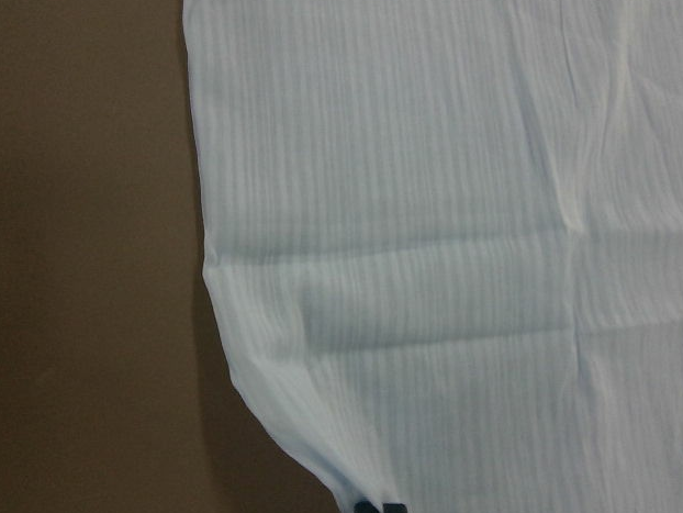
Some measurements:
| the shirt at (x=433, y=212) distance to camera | 21.5 cm |
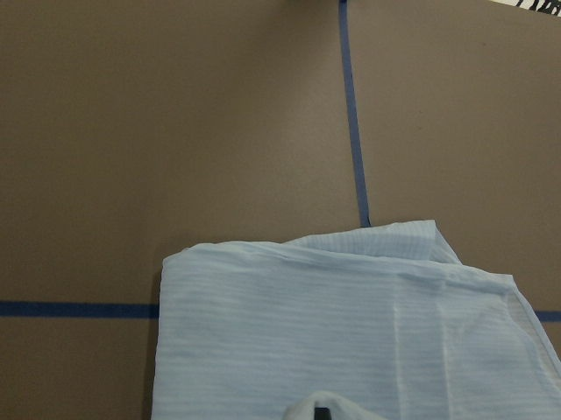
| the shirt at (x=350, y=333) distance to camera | 31.1 cm |
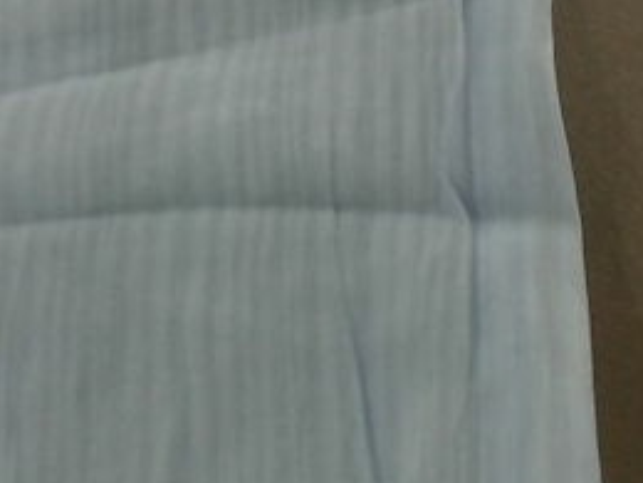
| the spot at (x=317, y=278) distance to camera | 19.8 cm |
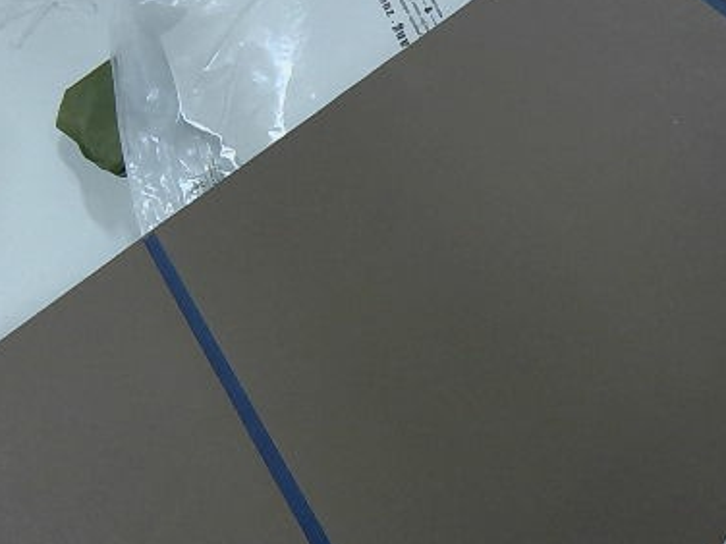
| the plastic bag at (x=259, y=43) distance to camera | 83.2 cm |
